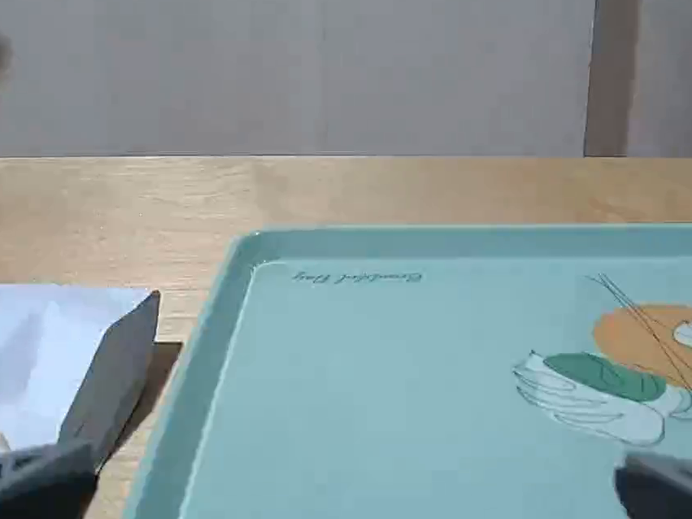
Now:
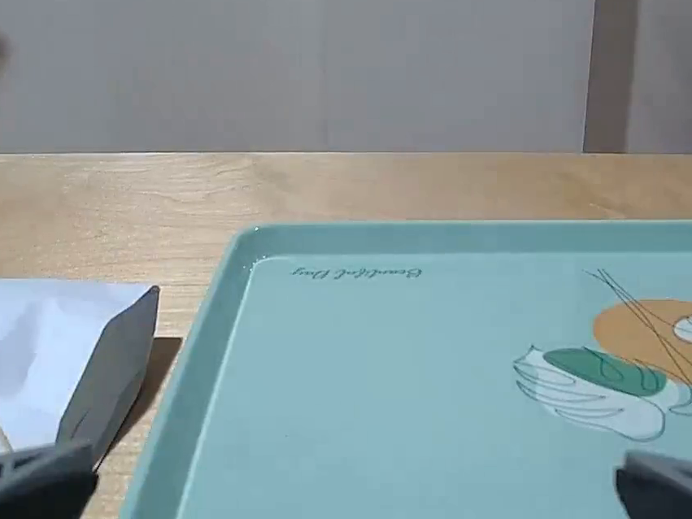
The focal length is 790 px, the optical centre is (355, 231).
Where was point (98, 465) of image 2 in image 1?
[99, 469]
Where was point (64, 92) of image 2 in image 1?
[65, 95]
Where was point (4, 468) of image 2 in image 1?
on the gripper
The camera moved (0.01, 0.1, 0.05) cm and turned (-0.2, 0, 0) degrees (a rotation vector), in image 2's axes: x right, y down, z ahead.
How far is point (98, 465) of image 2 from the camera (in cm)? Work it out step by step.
In image 1: (99, 469)
Lens distortion: small
With the camera's turn undone = (99, 469) rotated by (0.2, 0, 0) degrees = (99, 466)
Parallax in x = 99 − 98 = 1 px, too small to triangulate
Depth ≈ 23.0 cm
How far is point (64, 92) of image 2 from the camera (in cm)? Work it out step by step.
In image 1: (65, 95)
Lens distortion: small
With the camera's turn undone = (65, 95) rotated by (0.2, 0, 0) degrees = (65, 92)
Parallax in x = 65 − 64 = 1 px, too small to triangulate
Depth ≈ 163.5 cm
